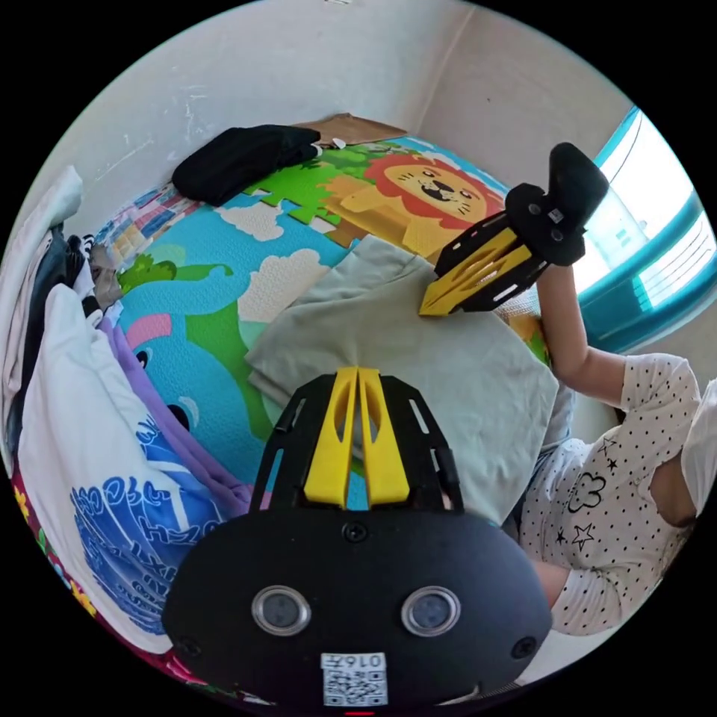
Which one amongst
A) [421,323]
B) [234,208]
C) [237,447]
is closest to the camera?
[237,447]

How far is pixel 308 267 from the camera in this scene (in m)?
0.291

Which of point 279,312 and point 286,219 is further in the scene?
point 286,219

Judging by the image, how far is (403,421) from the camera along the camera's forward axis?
0.086 m

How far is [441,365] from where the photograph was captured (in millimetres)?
252

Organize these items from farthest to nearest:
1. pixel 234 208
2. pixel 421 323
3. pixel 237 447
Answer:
1. pixel 234 208
2. pixel 421 323
3. pixel 237 447

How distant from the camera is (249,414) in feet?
0.725

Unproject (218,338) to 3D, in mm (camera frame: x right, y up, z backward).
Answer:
(-187, 35, -239)

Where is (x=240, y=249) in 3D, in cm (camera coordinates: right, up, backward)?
(-19.9, 19.2, -28.3)

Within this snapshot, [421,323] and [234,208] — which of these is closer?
[421,323]

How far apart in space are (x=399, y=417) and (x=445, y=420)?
0.175m

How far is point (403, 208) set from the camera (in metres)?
0.368

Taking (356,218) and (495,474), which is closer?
(495,474)

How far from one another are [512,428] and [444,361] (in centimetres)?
15.1

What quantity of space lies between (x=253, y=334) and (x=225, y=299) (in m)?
0.076

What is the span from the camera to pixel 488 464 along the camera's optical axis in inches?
9.08

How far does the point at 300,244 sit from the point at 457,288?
250 mm

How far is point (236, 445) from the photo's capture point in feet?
0.681

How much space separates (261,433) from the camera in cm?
21.7

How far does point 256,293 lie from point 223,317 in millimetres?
56

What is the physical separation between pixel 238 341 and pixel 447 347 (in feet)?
0.885

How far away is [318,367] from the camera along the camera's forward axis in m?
0.222

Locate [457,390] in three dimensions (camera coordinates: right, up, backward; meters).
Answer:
(0.122, -0.032, -0.248)
